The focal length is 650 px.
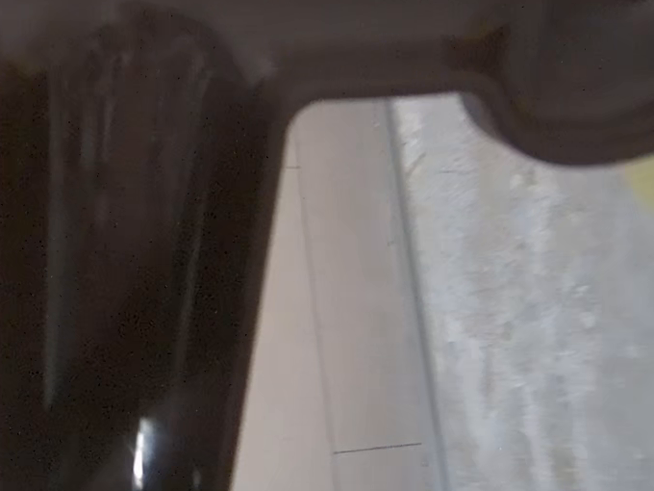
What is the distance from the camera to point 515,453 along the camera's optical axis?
0.48m

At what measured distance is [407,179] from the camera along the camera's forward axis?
543 mm

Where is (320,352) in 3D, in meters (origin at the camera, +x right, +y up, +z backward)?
(-0.010, -0.079, -0.541)

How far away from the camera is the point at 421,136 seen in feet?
1.75

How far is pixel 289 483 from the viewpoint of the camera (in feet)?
1.64

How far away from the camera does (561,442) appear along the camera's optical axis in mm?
462

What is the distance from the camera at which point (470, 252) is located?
1.654 ft

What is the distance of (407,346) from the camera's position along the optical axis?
584mm

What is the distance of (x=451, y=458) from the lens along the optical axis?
20.15 inches

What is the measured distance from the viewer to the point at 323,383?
537 millimetres
